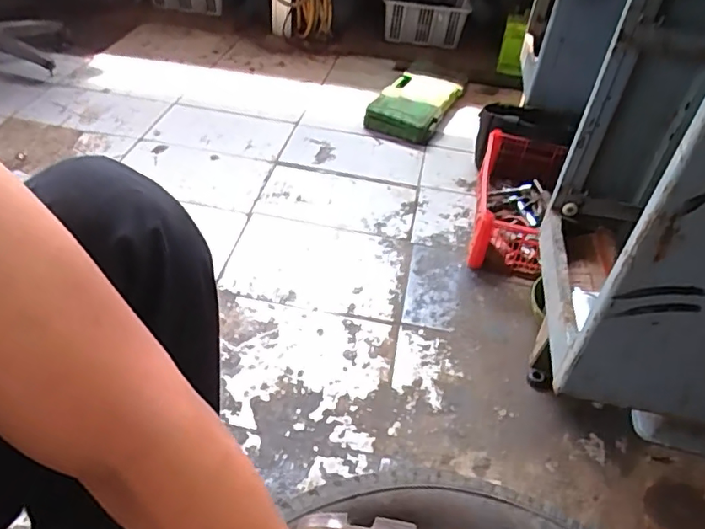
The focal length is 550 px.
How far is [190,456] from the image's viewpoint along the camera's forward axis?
0.836ft

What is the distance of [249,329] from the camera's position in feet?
3.526

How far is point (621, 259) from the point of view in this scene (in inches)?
25.69

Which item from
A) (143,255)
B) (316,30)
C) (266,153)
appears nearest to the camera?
(143,255)

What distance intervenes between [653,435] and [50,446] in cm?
99.7

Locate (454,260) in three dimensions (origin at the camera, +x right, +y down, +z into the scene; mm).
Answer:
(237, -9, 1278)

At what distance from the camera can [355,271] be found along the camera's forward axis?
122.8 centimetres

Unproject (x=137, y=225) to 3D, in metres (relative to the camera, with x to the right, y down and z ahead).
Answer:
(-0.120, -0.022, 0.306)

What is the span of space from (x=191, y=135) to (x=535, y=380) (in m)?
1.110

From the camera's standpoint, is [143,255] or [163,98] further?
[163,98]

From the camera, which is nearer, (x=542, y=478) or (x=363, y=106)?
(x=542, y=478)

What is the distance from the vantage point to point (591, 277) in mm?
986

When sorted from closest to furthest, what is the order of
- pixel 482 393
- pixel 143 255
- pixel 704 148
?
pixel 143 255, pixel 704 148, pixel 482 393

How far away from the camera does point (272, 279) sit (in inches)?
46.67

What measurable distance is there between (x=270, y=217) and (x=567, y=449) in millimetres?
832

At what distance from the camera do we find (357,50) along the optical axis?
2227 millimetres

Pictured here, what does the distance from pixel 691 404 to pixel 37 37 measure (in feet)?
7.125

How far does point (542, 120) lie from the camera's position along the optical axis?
1.454 meters

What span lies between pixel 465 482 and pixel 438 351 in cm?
37.5

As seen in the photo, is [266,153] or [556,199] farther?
[266,153]

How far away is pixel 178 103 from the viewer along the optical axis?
1685 millimetres

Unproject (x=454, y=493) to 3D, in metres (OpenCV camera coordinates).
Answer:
(0.130, 0.292, 0.699)

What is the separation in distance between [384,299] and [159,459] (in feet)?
3.053
